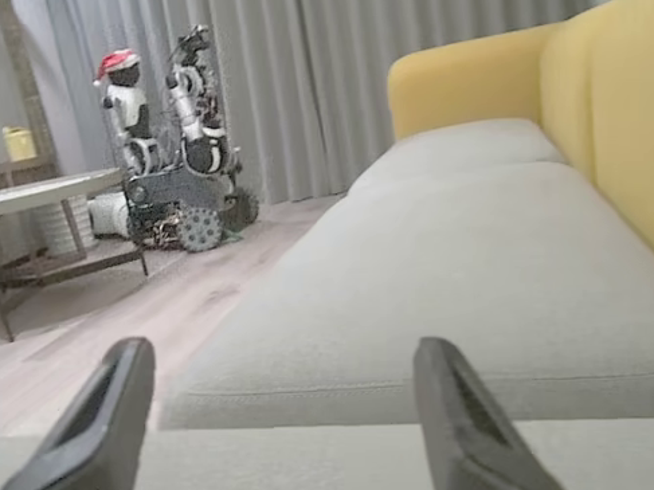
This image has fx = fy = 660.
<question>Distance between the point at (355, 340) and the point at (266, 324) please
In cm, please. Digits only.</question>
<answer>12.4</answer>
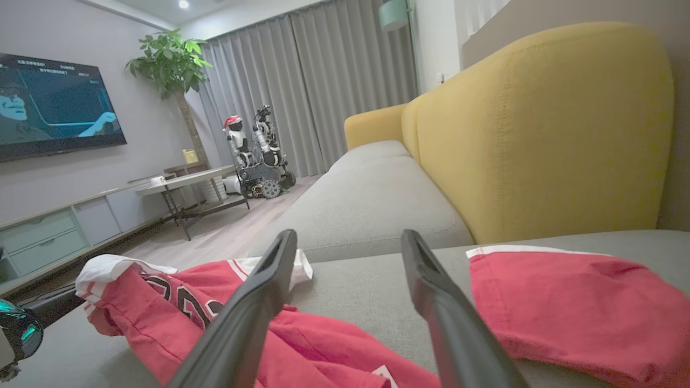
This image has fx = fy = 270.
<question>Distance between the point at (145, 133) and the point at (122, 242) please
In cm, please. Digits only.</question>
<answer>115.6</answer>
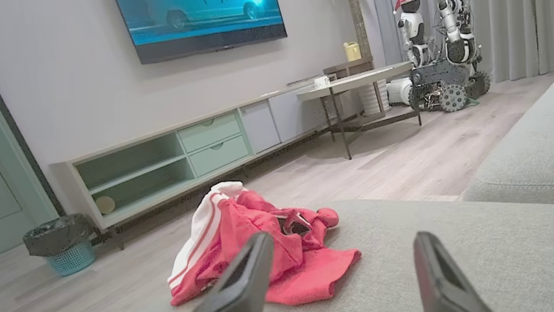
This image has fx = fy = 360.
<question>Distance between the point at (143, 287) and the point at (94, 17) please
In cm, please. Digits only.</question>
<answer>158.4</answer>
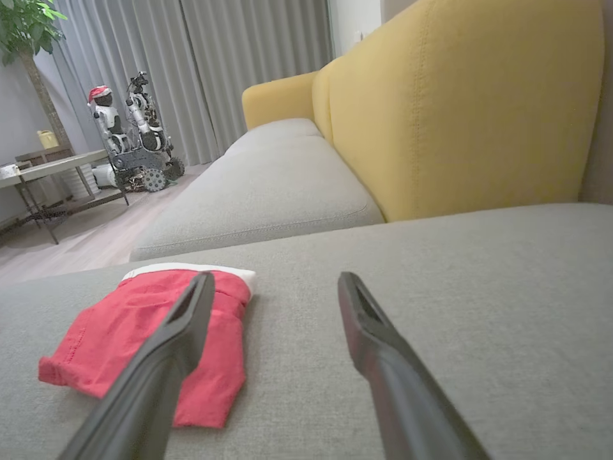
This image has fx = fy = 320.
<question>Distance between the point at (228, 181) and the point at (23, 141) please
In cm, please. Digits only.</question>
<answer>293.1</answer>
